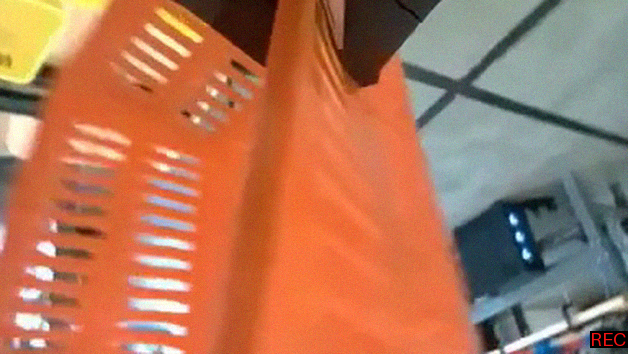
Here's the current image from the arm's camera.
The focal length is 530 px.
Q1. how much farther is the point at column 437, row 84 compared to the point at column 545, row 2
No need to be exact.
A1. 0.3 m behind.

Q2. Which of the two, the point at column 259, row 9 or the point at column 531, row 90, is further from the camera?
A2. It's the point at column 531, row 90.

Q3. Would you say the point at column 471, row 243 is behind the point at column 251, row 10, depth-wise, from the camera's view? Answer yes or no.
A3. Yes

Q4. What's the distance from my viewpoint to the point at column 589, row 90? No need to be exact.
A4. It's about 2.4 m away.

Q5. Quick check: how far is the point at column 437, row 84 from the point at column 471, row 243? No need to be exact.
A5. approx 1.6 m

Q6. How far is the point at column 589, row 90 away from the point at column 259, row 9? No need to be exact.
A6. It comes to 2.7 m.

